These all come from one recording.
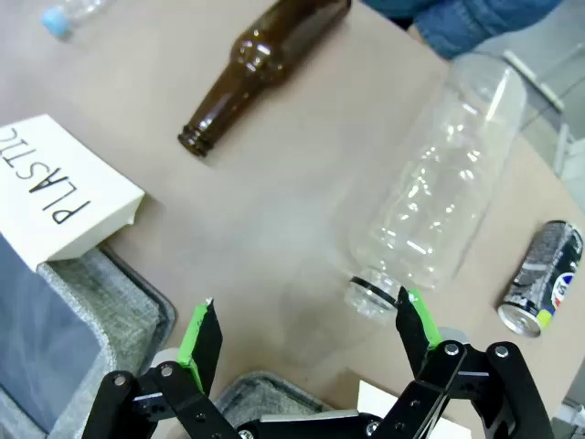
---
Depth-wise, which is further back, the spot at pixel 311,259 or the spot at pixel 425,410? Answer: The spot at pixel 311,259.
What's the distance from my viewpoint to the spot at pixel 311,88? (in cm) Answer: Approx. 26.8 centimetres.
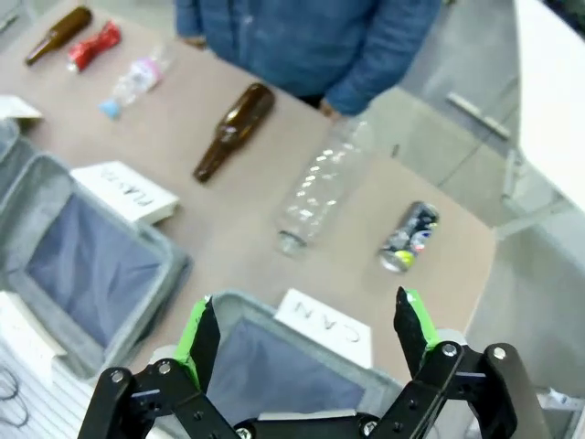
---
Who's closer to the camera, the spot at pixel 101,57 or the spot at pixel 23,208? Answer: The spot at pixel 23,208.
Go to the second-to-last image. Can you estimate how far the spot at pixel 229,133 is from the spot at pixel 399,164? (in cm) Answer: Approx. 14.4 centimetres.
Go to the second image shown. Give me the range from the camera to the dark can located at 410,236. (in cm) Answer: Approx. 48.1 centimetres.
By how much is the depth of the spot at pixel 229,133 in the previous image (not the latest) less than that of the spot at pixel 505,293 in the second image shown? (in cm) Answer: 121.1 centimetres.
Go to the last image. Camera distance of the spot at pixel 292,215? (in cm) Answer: Approx. 50.9 centimetres.
